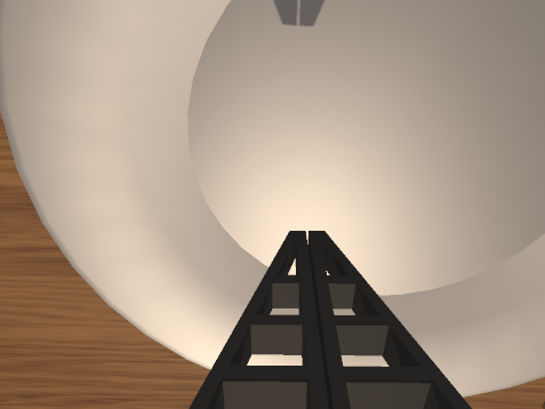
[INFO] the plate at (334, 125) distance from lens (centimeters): 15.4
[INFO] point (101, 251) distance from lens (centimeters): 17.1
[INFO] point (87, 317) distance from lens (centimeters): 22.2
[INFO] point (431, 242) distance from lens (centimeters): 18.2
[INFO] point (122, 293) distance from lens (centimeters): 18.2
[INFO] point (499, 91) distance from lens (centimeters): 14.5
